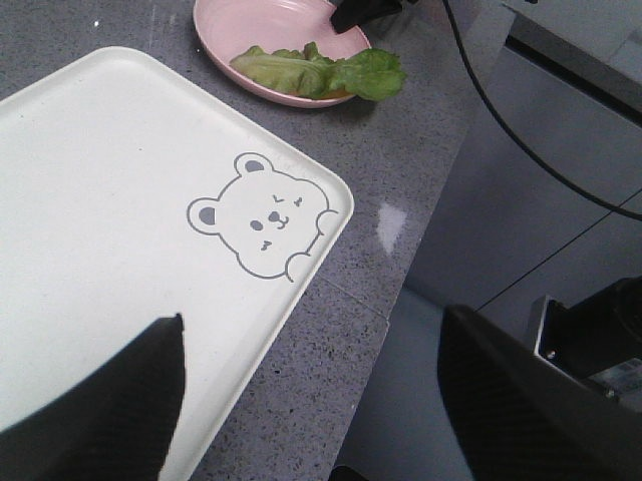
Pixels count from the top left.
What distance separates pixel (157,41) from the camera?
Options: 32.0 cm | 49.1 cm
49.1 cm
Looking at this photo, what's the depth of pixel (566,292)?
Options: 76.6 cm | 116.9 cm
116.9 cm
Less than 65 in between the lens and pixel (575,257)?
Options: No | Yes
Yes
